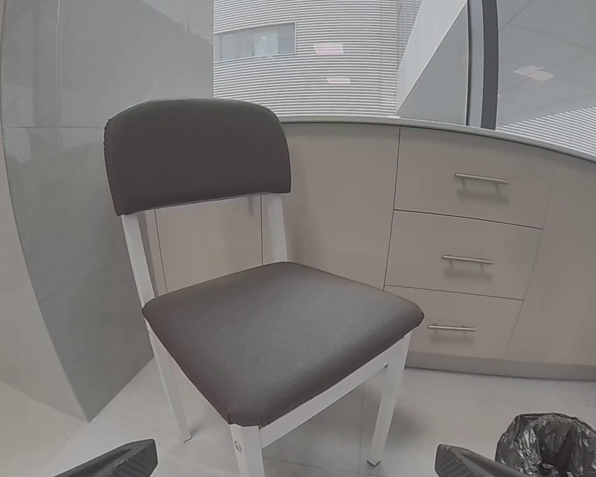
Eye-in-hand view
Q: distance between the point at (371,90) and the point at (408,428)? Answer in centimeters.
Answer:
The 3D distance between the point at (371,90) and the point at (408,428) comes to 134.3 cm.
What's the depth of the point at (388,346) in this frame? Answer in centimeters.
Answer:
The camera sees the point at (388,346) at a depth of 40.2 cm.
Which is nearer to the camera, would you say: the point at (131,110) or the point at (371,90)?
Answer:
For the point at (131,110) versus the point at (371,90), closer to the camera is the point at (131,110).
